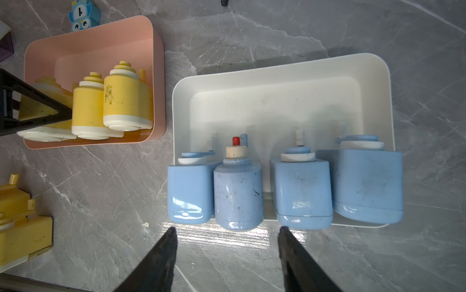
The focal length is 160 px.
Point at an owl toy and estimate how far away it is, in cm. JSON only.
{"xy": [85, 13], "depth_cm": 30.9}
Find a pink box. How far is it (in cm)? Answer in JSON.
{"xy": [70, 55], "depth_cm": 33.2}
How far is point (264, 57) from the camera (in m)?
0.26
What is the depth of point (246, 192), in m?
0.17
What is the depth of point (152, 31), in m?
0.25
